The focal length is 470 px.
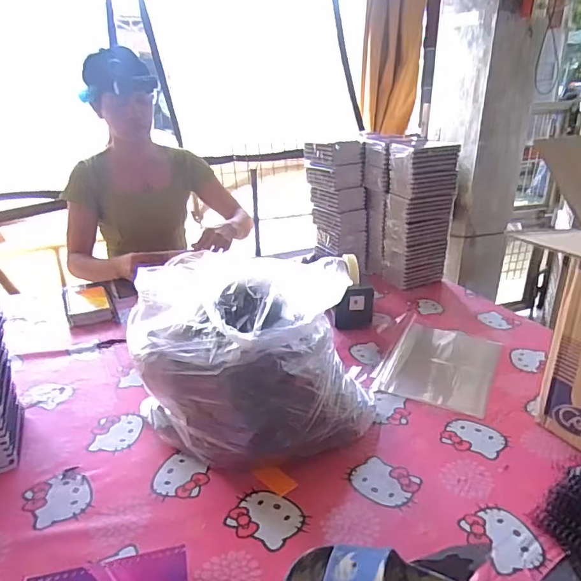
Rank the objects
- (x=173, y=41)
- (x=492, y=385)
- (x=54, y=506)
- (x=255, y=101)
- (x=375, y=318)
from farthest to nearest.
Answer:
(x=255, y=101)
(x=173, y=41)
(x=375, y=318)
(x=492, y=385)
(x=54, y=506)

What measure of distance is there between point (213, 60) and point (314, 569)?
181.9cm

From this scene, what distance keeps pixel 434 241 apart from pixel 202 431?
0.783 meters

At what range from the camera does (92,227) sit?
138.8cm

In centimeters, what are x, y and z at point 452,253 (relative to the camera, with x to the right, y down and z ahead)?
(72.8, -16.7, 211.3)

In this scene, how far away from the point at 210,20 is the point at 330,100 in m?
0.586

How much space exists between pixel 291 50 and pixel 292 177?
51.8 centimetres

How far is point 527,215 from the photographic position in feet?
7.912

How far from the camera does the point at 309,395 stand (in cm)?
60.0

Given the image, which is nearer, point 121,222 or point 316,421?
point 316,421

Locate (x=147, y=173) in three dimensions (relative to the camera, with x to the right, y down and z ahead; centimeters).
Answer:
(-41.3, -33.8, 135.9)

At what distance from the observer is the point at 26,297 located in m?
1.558

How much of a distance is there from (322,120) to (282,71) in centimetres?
26.6

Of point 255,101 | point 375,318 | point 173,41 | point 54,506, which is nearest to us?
point 54,506

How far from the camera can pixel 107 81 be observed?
1165mm

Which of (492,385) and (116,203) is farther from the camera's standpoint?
(116,203)

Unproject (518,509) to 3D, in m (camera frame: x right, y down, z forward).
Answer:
(0.269, 0.258, 0.554)

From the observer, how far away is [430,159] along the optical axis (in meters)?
1.041

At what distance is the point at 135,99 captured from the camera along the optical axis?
1235 mm

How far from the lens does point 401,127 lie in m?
2.431

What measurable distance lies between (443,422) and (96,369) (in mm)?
596

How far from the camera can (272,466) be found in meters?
0.628

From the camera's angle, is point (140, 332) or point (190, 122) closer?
point (140, 332)
